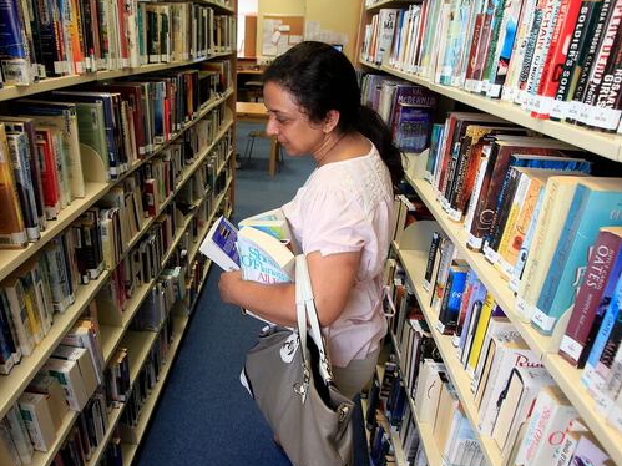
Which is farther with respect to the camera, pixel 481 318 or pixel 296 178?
pixel 296 178

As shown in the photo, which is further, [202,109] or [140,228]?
[202,109]

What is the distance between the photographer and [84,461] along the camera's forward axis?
1471 millimetres

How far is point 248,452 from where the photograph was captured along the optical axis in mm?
2088

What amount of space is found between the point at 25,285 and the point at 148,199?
40.5 inches

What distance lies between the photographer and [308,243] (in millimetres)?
1235

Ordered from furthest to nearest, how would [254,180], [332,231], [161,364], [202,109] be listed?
[254,180] → [202,109] → [161,364] → [332,231]

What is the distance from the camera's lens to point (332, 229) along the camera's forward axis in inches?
46.6

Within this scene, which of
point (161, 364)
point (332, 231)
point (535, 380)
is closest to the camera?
point (535, 380)

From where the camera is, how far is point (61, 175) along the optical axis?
4.10 feet

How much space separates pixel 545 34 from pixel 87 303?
4.87ft

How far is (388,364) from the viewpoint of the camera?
2.04 metres

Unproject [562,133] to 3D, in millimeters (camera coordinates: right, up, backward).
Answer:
(453, 179, -876)

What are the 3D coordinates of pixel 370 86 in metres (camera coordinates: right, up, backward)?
(0.38, 0.97, -3.07)

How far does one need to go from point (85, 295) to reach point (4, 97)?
0.71 meters

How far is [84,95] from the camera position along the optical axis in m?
1.53

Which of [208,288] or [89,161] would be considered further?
[208,288]

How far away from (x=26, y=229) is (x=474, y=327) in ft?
3.96

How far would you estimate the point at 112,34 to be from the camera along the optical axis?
1550 mm

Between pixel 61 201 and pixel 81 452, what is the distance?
905mm

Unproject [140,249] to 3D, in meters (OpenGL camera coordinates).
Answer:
(-0.82, -0.08, -2.02)

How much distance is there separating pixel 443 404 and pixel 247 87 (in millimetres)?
7823

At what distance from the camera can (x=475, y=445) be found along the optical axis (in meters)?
1.28
